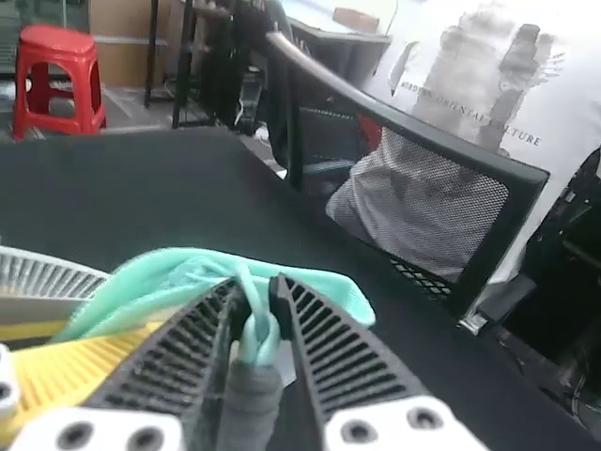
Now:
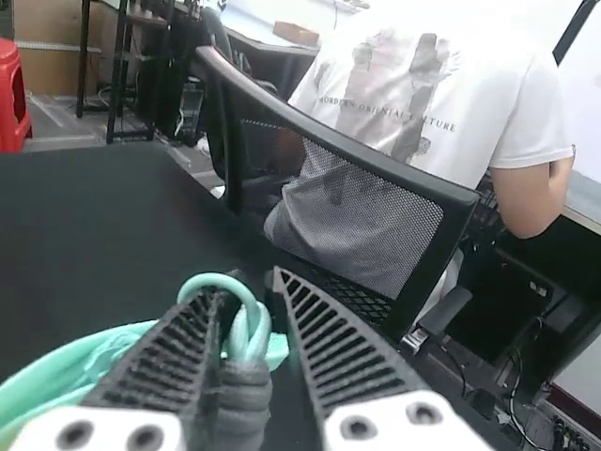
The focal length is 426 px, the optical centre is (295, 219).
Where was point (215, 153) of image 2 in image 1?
[276, 140]
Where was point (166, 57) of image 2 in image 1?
[228, 48]
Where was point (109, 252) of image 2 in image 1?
[186, 224]
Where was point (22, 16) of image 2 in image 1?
[96, 11]
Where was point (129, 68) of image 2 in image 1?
[192, 59]
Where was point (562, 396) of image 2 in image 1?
out of view
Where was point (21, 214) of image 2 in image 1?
[110, 189]
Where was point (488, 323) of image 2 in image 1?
[552, 319]
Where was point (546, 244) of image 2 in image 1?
out of view
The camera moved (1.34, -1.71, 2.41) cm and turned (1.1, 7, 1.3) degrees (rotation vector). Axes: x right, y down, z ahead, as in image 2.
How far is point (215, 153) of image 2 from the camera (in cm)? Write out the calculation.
Match in image 1: (276, 140)
Lens distortion: small
Without the rotation = (276, 140) rotated by (-1.1, -7, -1.3) degrees = (222, 148)
Shift in x = 222 - 215 = 7 px, too small to triangulate
Estimated depth ≈ 79.0 cm
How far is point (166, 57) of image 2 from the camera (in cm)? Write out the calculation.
Match in image 1: (228, 48)
Lens distortion: small
Without the rotation = (228, 48) rotated by (-1.1, -7, -1.3) degrees = (170, 55)
Shift in x = 170 - 166 = 4 px, too small to triangulate
Estimated depth ≈ 196.4 cm
